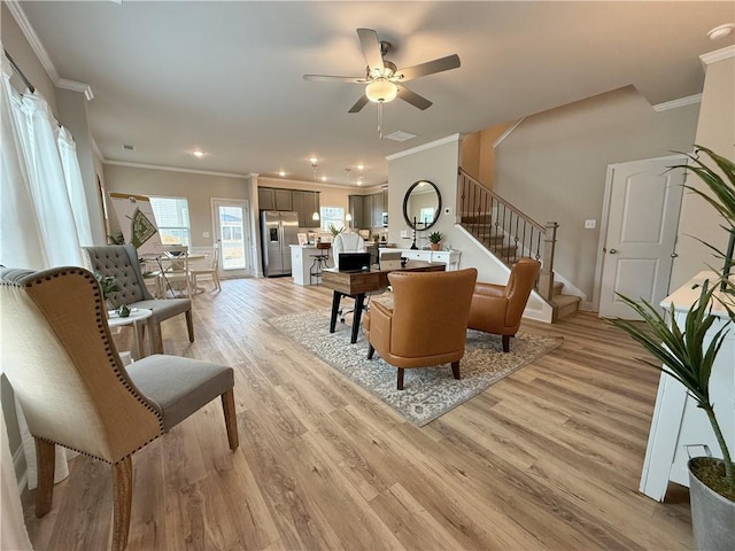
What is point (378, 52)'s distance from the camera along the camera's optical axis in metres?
2.06

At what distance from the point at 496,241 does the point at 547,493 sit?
452 cm

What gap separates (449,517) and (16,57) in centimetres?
390

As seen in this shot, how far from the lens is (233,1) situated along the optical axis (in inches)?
75.5

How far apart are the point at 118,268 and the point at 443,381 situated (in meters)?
3.28

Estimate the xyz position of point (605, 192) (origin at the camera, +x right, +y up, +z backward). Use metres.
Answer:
(3.30, 1.15, -4.01)

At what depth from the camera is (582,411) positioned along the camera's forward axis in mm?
1917

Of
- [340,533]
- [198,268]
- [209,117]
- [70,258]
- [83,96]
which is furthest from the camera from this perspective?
[198,268]

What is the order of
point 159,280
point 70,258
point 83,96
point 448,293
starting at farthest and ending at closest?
1. point 159,280
2. point 83,96
3. point 70,258
4. point 448,293

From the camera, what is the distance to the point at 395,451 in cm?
158

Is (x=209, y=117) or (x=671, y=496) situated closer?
(x=671, y=496)

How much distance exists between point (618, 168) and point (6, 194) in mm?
5716

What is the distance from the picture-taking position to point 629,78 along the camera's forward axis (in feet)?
9.57

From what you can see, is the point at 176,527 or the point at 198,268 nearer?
the point at 176,527

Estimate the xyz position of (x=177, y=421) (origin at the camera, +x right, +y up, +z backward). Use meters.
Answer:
(-0.82, -0.63, -1.25)

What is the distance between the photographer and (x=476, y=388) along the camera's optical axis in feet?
7.16

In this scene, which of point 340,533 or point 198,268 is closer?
point 340,533

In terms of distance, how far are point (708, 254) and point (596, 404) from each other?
175cm

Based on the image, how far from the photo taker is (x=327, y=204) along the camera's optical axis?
915cm

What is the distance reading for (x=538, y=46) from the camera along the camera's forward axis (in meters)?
2.42

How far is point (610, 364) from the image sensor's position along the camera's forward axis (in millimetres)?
2600

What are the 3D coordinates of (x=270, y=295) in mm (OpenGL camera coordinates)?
(-1874, -388, -5602)

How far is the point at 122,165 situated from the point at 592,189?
8856 mm
